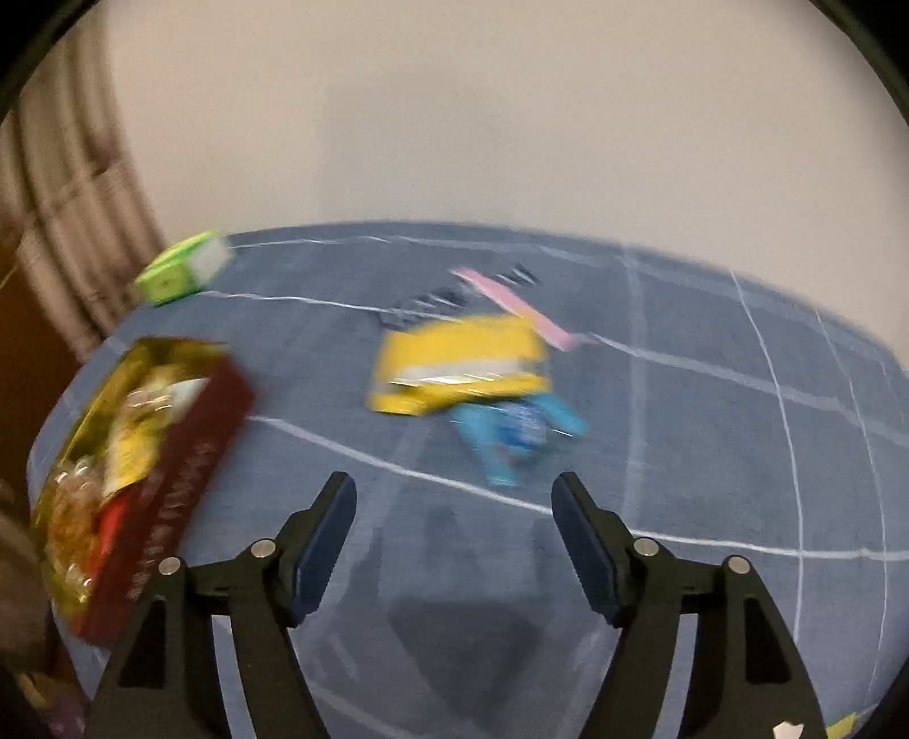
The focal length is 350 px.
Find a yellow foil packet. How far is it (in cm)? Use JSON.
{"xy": [433, 365], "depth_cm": 21.0}
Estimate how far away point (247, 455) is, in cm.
20.4
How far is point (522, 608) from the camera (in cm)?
13.2
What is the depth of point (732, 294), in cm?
25.9
